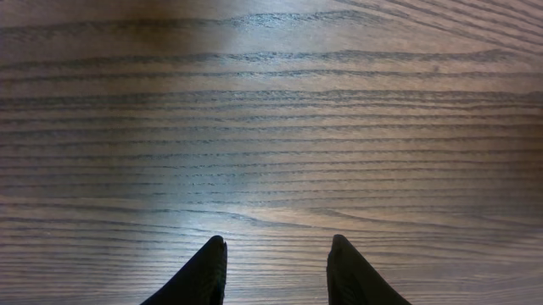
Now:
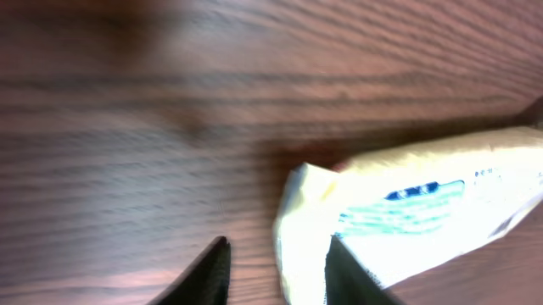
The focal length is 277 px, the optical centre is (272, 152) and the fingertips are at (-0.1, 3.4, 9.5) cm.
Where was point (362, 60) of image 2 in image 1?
[452, 41]
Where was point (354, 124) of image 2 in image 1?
[443, 94]
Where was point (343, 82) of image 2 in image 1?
[436, 58]
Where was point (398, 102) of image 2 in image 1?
[481, 76]
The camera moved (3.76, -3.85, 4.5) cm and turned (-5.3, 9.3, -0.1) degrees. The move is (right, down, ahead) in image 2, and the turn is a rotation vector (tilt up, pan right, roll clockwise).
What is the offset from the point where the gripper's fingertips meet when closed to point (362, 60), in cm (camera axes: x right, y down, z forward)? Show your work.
Match in image 1: (452, 41)
Lens distortion: small
Corrected for the turn = (452, 41) rotated by (5.3, -9.3, 0.1) degrees = (400, 22)
Disparity in x = 400 - 362 = 38 px
Pixels from centre = 400 - 272 = 128 px
Depth = (focal length · move right - pixels from centre · move ahead) / disparity = (277 · 3.76 - 128 · 4.5) / 38 = (1041.52 - 576) / 38 = 465.52 / 38 = 12.3 cm
Right of the camera = (x - centre x) · depth / focal length = (362 - 272) · 12.3 / 277 = 4.0 cm
Down from the camera = (y - centre y) · depth / focal length = (60 - 152) · 12.3 / 277 = -4.1 cm
Offset = (right, down, depth) - fingertips = (4.0, -4.1, 12.3) - (-0.1, 3.4, 9.5) = (4.1, -7.5, 2.8) cm
Would closing now pinch that exact spot? no
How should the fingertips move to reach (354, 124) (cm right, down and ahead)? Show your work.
Match in image 1: (443, 94)
Lens distortion: small
Corrected for the turn = (443, 94) rotated by (5.3, -9.3, 0.1) degrees = (389, 73)
Disparity in y = 73 - 124 = -51 px
Pixels from centre = 73 - 152 = -79 px
Depth = (focal length · move down - pixels from centre · move ahead) / disparity = (277 · (-3.85) - (-79) · 4.5) / (-51) = (-1066.45 - (-355.5)) / (-51) = -710.95 / (-51) = 13.9 cm
Right of the camera = (x - centre x) · depth / focal length = (354 - 272) · 13.9 / 277 = 4.1 cm
Down from the camera = (y - centre y) · depth / focal length = (124 - 152) · 13.9 / 277 = -1.4 cm
Offset = (right, down, depth) - fingertips = (4.1, -1.4, 13.9) - (-0.1, 3.4, 9.5) = (4.2, -4.8, 4.4) cm
Would closing now pinch that exact spot? no
